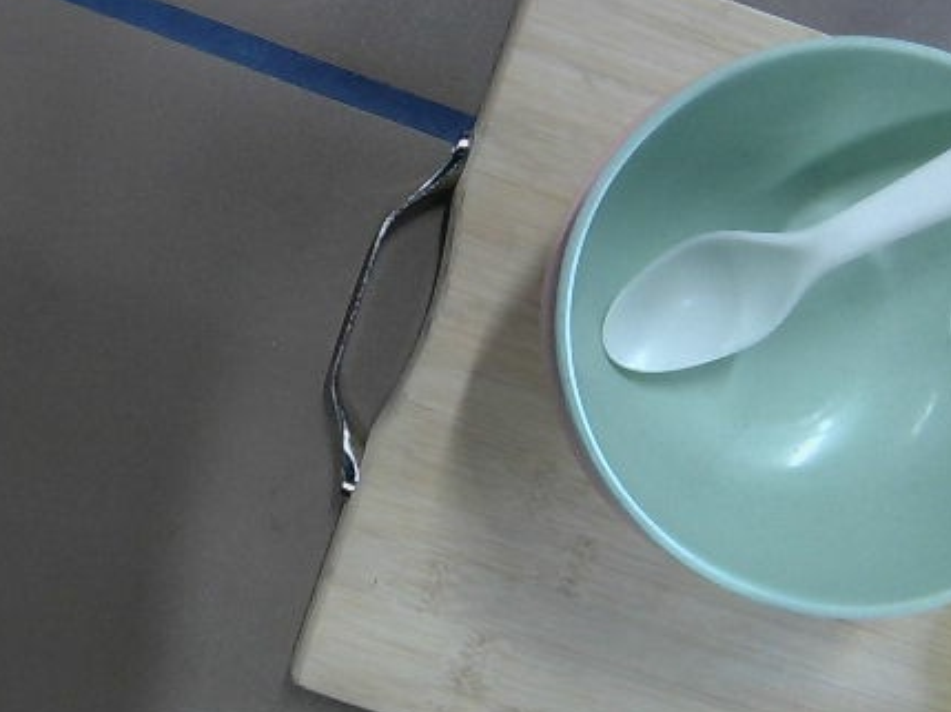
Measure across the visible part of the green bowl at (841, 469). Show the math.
True size ≈ 13.1 cm
Edge pixels: (792, 45), (792, 608)
Size in the image = 608 − 45 = 563 px
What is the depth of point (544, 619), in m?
0.314
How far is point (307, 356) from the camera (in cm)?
31.8
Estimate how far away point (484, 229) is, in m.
0.307
